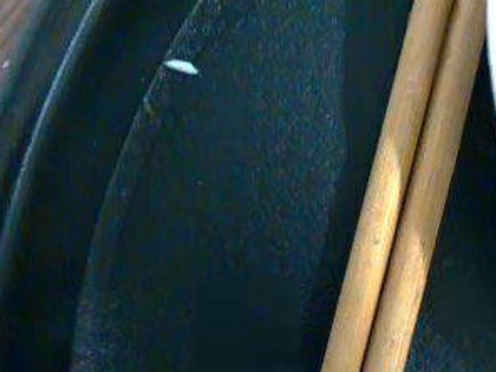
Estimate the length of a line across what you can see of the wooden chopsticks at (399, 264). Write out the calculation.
True size: about 1.5 cm
Edge pixels: (351, 252), (427, 271)
Size in pixels = sqrt((427 - 351)^2 + (271 - 252)^2) = 78 px
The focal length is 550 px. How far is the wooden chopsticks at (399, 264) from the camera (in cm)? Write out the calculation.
Depth = focal length * true size / size in pixels = 550 * 1.5 / 78 = 10.6 cm
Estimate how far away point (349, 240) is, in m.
0.108
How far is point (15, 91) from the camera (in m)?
0.095
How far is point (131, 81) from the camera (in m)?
0.107
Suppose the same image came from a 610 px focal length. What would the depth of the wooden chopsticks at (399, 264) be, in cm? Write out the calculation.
Depth = focal length * true size / size in pixels = 610 * 1.5 / 78 = 11.7 cm
